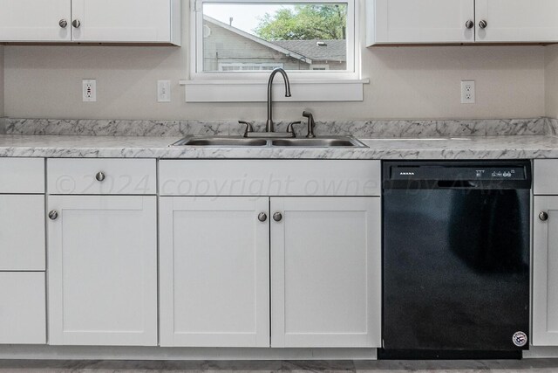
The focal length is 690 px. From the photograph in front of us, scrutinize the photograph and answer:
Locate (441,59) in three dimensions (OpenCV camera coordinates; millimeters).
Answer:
(727, -565, 3070)

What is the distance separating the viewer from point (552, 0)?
275 centimetres

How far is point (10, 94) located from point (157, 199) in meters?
1.14

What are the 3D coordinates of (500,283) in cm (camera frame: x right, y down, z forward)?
(77, 34, 240)

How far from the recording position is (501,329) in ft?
7.97

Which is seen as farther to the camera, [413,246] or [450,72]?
[450,72]

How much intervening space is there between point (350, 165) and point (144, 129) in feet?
3.60

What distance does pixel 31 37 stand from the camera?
2.77 metres

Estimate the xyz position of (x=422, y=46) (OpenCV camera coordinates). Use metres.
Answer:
(0.64, -0.62, 3.04)

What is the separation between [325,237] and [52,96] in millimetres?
1486

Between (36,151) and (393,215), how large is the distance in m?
1.27

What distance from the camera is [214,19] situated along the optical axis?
10.2ft

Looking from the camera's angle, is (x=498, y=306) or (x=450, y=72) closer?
(x=498, y=306)

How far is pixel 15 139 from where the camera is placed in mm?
2789

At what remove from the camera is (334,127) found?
3061 mm

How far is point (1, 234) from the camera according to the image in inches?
96.4

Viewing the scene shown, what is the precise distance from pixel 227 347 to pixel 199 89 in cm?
117

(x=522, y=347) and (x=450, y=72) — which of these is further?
(x=450, y=72)

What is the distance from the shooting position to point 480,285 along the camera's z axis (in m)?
2.40

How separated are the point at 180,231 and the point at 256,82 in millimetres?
914

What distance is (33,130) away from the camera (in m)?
3.07
